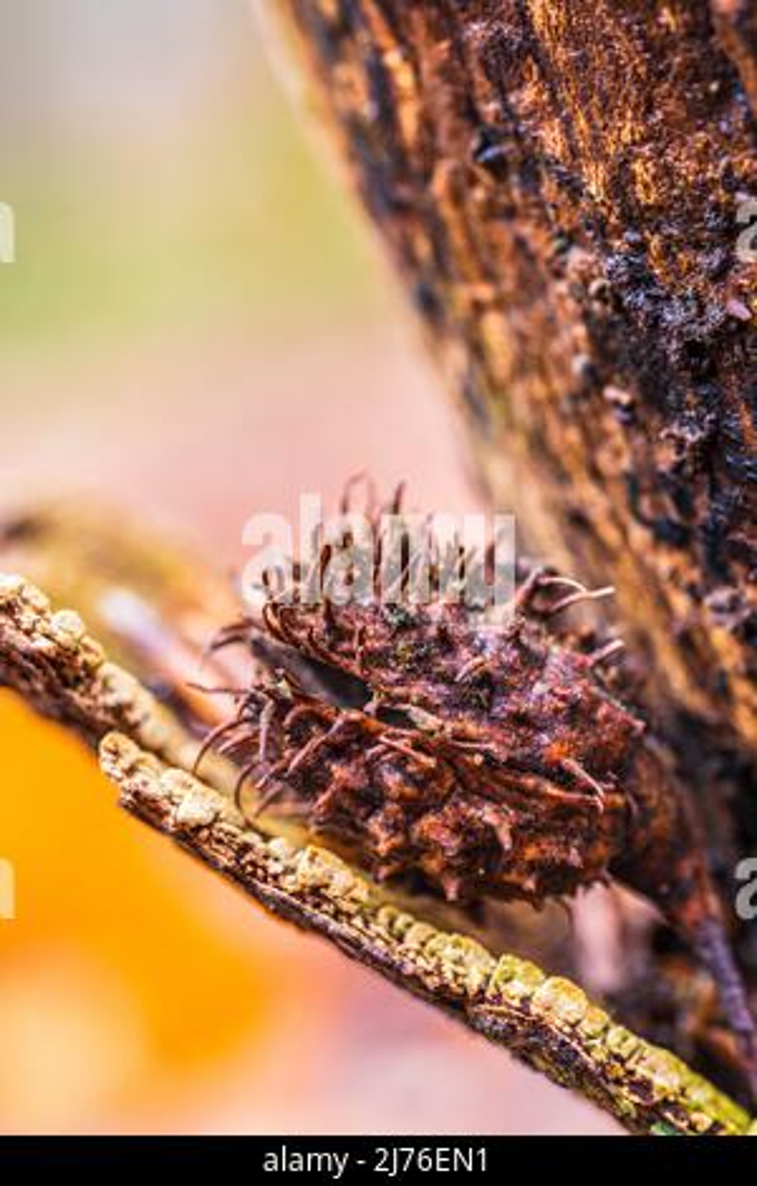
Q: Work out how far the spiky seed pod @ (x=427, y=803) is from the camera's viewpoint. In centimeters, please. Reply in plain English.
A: Relative to the camera, the spiky seed pod @ (x=427, y=803) sits at a depth of 9.6 cm.
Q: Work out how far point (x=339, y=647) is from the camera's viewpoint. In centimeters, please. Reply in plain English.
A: Relative to the camera, point (x=339, y=647) sits at a depth of 9.6 cm.
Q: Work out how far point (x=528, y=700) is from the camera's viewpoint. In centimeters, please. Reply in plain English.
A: Relative to the camera, point (x=528, y=700) sits at a depth of 9.7 cm.
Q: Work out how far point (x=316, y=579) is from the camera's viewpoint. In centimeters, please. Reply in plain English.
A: Relative to the camera, point (x=316, y=579) sits at a depth of 9.7 cm.
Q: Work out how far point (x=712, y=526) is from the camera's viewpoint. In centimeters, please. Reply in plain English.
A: Relative to the camera, point (x=712, y=526) sits at a depth of 10.5 cm.
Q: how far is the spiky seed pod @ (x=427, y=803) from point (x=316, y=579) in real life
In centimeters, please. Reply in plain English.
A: Measured in 3D, the distance from point (x=316, y=579) to the spiky seed pod @ (x=427, y=803) is 1.3 cm.
